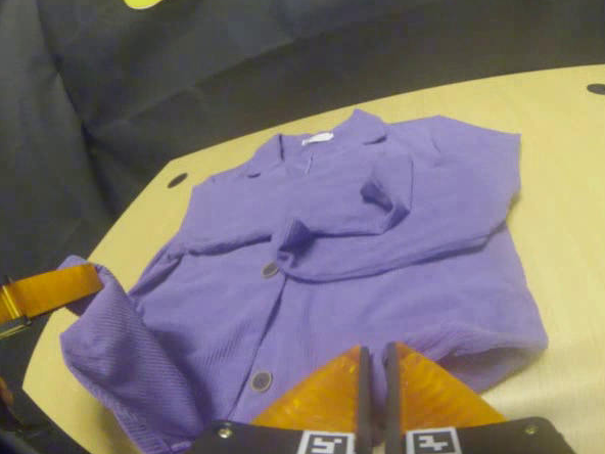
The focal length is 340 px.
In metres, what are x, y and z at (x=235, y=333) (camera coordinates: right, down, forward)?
(-0.060, 0.101, 0.261)

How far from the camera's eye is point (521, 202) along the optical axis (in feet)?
0.816

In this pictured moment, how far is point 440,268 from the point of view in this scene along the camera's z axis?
0.776 feet

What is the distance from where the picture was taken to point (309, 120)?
23.60 inches

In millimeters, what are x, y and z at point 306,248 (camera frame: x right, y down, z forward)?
(3, 23, 303)

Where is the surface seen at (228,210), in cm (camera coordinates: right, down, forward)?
(-9.5, -2.3, 41.2)

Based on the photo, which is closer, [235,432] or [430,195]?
[235,432]

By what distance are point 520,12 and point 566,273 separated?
51.8cm

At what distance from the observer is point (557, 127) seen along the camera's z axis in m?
0.295

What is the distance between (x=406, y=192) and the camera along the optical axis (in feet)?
0.976

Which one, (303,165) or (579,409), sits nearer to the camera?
(579,409)

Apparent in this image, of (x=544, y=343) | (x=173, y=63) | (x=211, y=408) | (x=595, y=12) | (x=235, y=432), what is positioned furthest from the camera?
(x=173, y=63)

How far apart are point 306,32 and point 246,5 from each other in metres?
0.142

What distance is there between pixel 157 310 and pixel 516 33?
711mm

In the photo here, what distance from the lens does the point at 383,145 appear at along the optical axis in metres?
0.394

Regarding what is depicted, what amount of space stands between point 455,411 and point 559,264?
0.598 ft

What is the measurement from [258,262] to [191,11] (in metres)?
0.604

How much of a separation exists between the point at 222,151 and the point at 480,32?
56.4 cm

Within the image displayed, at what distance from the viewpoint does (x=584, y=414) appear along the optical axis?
4.25 inches

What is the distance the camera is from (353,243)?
0.948 feet

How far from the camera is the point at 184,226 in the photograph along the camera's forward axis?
0.425 metres

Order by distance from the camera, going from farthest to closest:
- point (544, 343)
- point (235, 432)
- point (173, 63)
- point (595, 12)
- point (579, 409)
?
point (173, 63) → point (595, 12) → point (544, 343) → point (579, 409) → point (235, 432)

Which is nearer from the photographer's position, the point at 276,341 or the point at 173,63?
the point at 276,341
